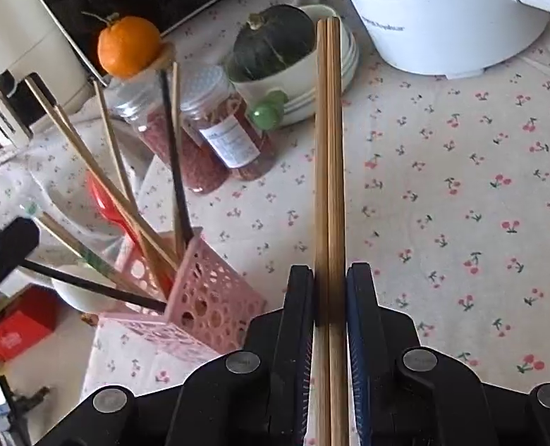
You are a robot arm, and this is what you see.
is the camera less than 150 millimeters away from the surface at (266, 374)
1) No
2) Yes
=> 2
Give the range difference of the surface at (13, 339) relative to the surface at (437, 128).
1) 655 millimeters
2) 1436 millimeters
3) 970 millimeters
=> 1
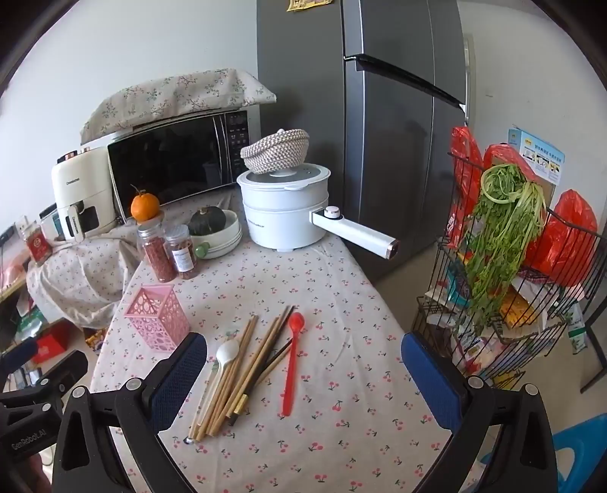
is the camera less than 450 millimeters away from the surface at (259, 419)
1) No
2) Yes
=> 2
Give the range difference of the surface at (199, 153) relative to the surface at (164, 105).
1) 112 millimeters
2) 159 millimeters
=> 2
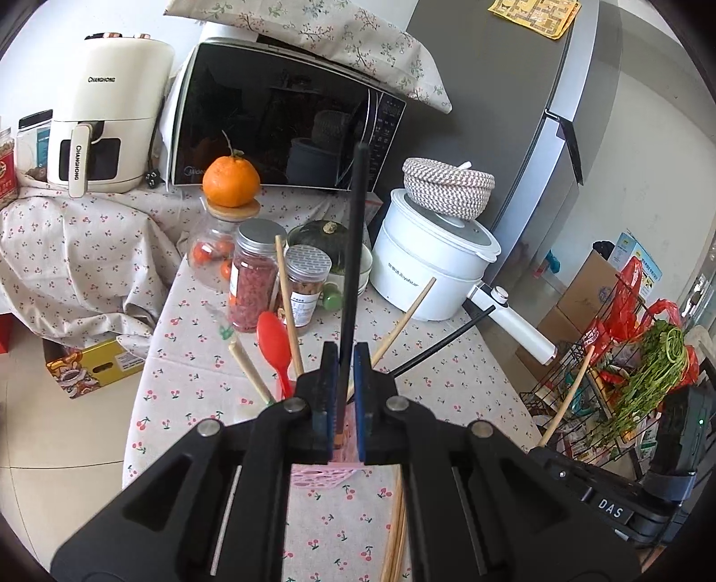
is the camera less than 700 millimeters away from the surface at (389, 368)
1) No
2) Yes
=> 2
